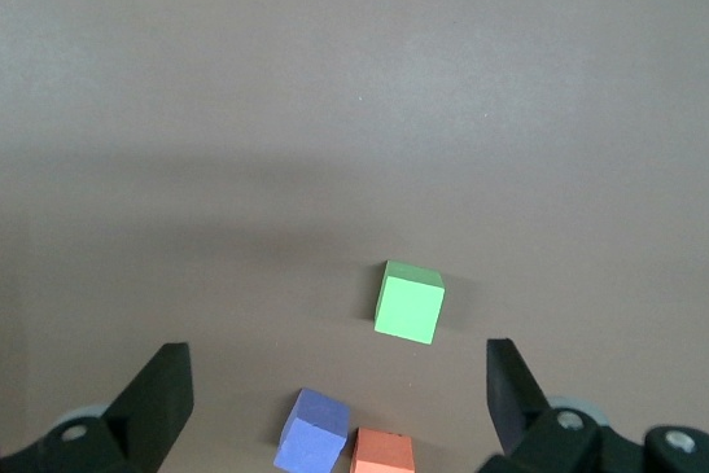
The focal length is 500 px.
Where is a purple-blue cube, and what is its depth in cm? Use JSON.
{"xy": [314, 434], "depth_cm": 51.4}
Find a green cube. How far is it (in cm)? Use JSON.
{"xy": [410, 303], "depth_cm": 50.6}
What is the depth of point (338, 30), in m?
0.534
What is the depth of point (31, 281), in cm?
55.1
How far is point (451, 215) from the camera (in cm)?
55.6
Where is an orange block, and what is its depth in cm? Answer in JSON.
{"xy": [384, 452], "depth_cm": 54.3}
